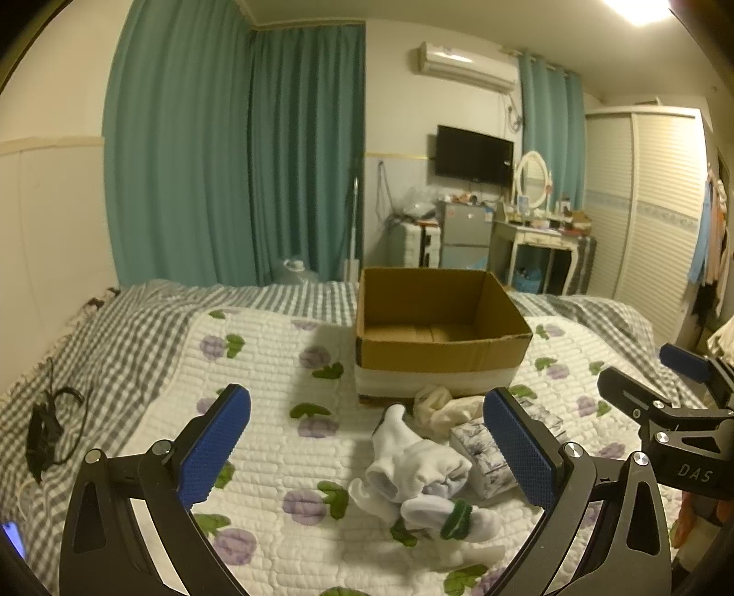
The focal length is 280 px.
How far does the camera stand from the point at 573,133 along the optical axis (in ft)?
5.925

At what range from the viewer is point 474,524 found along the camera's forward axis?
0.519 ft

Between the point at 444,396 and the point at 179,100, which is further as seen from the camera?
the point at 179,100

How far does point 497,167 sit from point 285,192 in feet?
5.843

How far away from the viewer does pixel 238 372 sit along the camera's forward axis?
37.7 cm

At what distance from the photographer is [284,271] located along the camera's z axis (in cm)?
164.8

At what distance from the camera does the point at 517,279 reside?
2.035m

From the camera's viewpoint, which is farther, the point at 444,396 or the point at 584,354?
the point at 584,354

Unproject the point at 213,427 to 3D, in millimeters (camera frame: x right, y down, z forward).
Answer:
(-49, 39, 77)

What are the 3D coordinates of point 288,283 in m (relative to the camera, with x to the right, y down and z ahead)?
(-0.457, -0.154, 1.661)

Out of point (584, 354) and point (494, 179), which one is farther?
point (494, 179)

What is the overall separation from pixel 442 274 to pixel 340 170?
1950 mm

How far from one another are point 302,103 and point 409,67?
0.931 metres

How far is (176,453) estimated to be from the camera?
0.200 feet

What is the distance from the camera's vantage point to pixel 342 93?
5.814ft

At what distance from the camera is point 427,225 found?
6.015 ft

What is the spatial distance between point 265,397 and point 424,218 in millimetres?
1775

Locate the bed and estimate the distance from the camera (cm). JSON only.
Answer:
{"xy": [275, 367], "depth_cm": 39.5}
